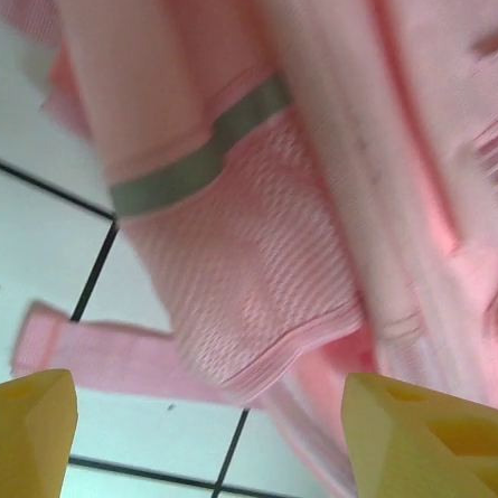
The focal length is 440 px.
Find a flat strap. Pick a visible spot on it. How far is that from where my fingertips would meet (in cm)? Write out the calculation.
Where the fingertips would meet: at (209, 393), depth ≈ 9.4 cm
Flat strap: at (104, 358), depth ≈ 18.9 cm
Ahead = object depth − fingertip depth = 18.9 − 9.4 = 9.5 cm
Right of the fingertips ≈ -4.3 cm
Down from the fingertips ≈ 2.0 cm
Straight-line distance = √(ahead² + right² + down²) = √(9.5² + (-4.3)² + 2.0²) = 10.6 cm
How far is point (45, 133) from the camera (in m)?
0.175
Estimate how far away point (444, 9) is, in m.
0.107
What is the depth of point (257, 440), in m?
0.228
